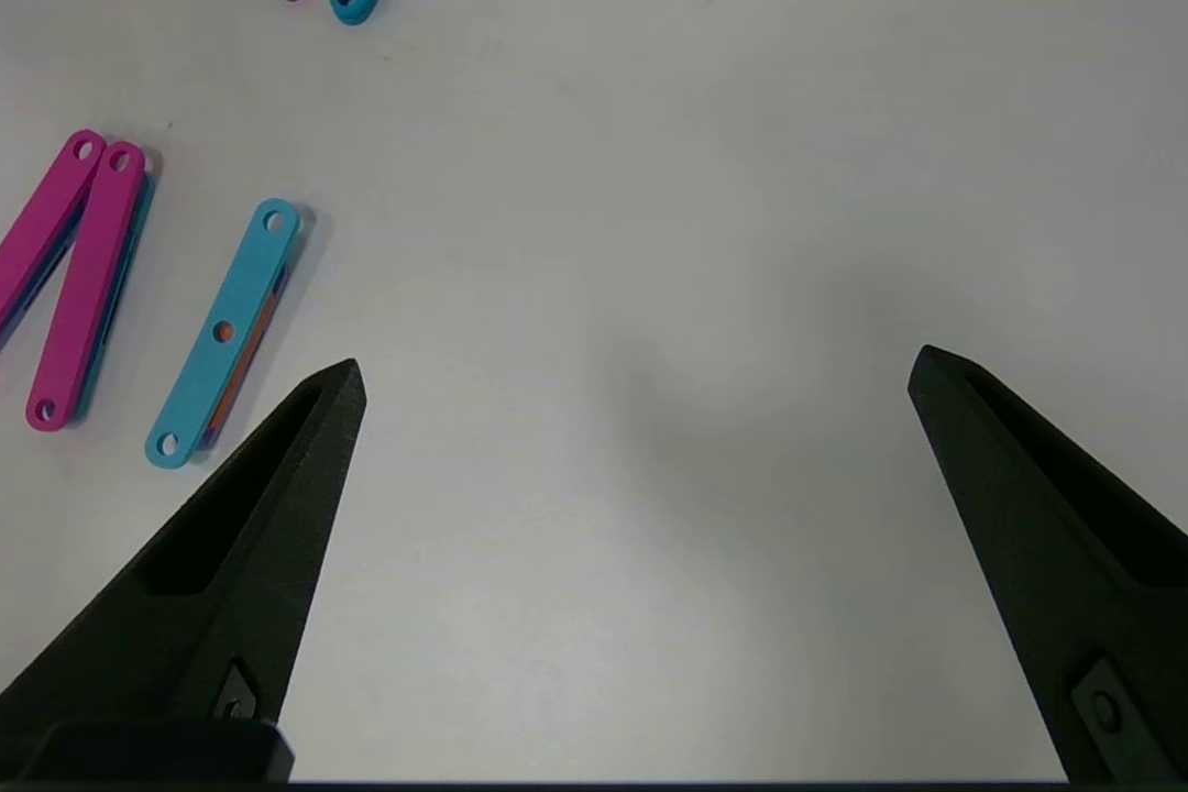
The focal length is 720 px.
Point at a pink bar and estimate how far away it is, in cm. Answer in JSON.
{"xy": [66, 355], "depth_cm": 29.9}
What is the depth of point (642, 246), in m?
0.282
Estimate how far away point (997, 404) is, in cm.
10.2
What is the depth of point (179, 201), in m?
0.316
